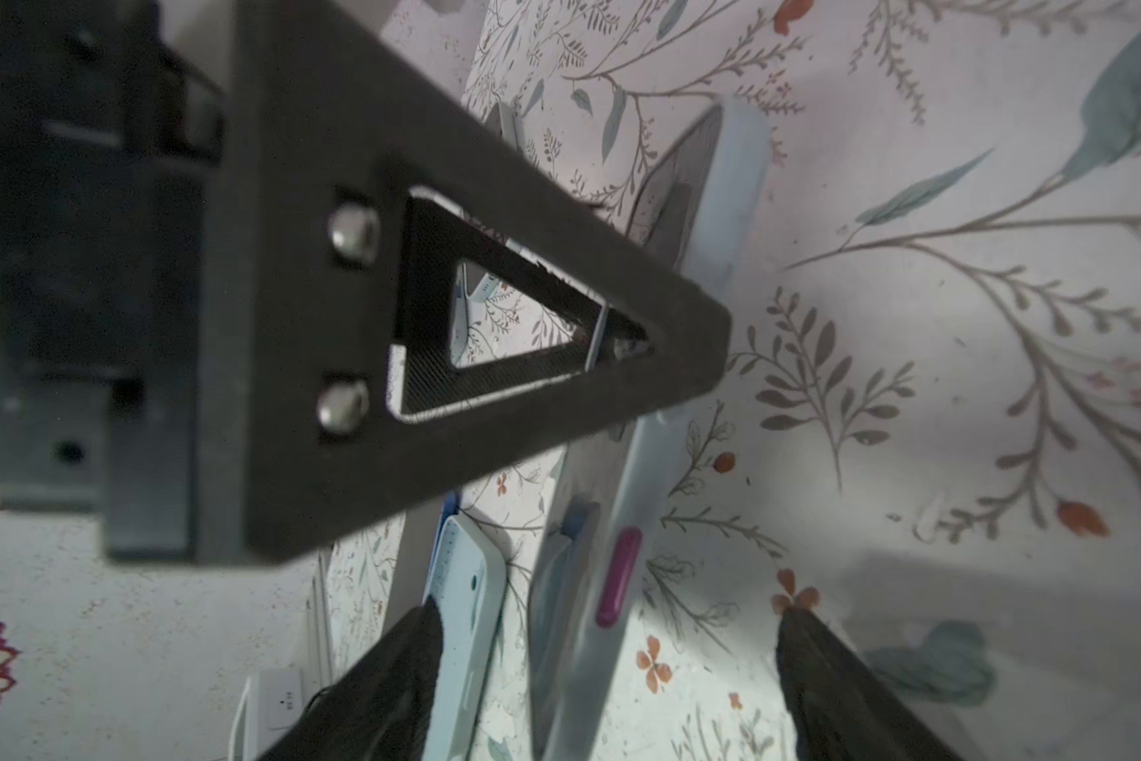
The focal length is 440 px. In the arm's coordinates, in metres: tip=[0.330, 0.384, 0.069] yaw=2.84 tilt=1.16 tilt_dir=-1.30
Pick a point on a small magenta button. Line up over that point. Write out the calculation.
Small magenta button: pixel (617, 579)
Going straight down, the gripper lands at: (738, 623)
Error right in the picture: about 0.012 m (measured in the arm's xy plane; from this camera angle, the point appears left of the landing spot)
Error up in the picture: about 0.010 m
Picture right, in the arm's axes = (cos(yaw), sin(yaw)) = (cos(2.84), sin(2.84)) = (-0.955, 0.297)
Picture up, in the arm's axes = (-sin(yaw), cos(yaw)) = (-0.297, -0.955)
Move = error right * picture right + error up * picture up = 0.012 * (-0.955, 0.297) + 0.010 * (-0.297, -0.955) = (-0.014, -0.006) m
New position = tip + move = (0.330, 0.384) + (-0.014, -0.006) = (0.316, 0.378) m
Distance to move = sqrt((-0.014)^2 + (-0.006)^2) = 0.015 m
Lined up already (within 0.02 m)? 0.015 < 0.02, so yes
